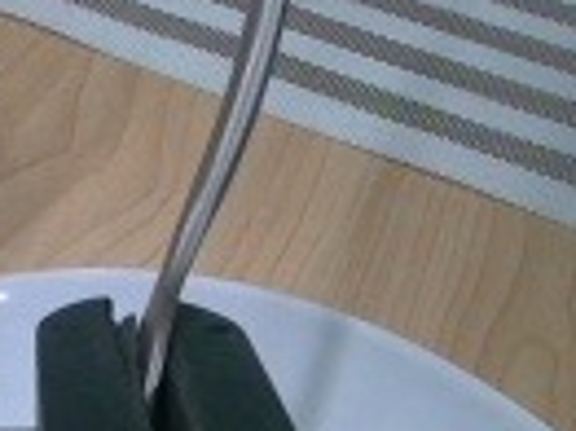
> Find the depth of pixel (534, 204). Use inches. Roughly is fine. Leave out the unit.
10
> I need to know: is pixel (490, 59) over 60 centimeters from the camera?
No.
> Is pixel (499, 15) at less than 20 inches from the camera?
Yes.
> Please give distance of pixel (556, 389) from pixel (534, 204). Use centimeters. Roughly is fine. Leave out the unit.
5
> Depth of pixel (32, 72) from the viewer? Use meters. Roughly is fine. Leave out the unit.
0.25
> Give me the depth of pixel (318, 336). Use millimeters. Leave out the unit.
186
